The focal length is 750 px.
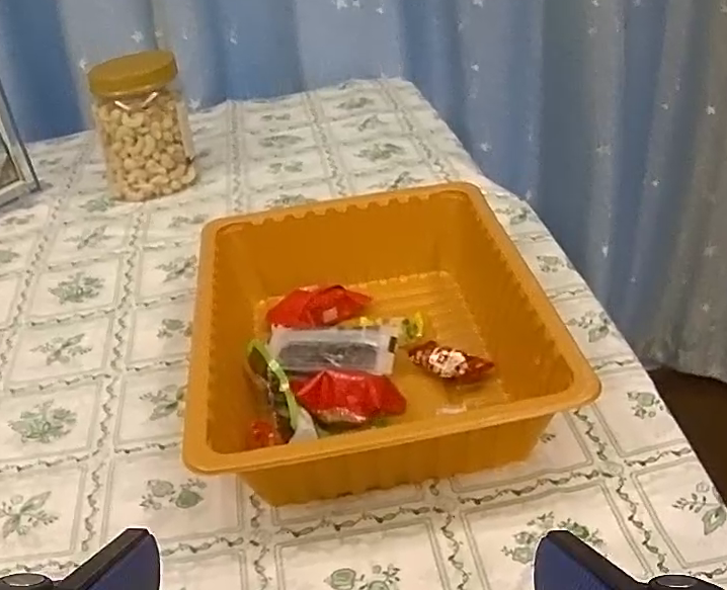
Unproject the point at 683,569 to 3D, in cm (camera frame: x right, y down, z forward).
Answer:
(16.5, 13.7, 34.4)

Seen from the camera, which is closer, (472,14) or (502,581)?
(502,581)

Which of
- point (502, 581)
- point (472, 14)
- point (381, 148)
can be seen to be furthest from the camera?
point (472, 14)

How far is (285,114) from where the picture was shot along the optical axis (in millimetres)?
943

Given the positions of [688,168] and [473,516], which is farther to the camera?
[688,168]

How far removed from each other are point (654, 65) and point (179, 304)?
933 millimetres

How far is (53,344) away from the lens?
568mm

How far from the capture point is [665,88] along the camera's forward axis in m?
1.199

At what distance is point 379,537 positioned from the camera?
38.7 centimetres

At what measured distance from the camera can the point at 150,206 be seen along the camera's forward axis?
29.55 inches

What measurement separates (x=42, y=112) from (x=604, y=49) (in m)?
0.821

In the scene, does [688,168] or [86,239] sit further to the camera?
[688,168]

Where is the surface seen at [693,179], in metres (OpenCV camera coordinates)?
(0.621, -0.227, 1.331)

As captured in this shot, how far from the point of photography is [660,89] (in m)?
1.196

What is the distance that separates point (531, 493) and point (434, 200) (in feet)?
0.845

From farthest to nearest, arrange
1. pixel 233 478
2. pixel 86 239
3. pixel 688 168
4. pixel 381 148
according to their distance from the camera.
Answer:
pixel 688 168
pixel 381 148
pixel 86 239
pixel 233 478

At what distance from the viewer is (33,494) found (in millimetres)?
433

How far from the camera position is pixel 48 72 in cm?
99.8

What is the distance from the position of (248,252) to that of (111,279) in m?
0.147

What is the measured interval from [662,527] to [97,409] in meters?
0.370

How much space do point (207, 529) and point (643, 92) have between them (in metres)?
1.035

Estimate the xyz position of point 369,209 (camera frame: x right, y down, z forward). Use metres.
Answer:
(0.004, -0.065, 0.579)

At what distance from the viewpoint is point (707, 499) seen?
1.251 feet
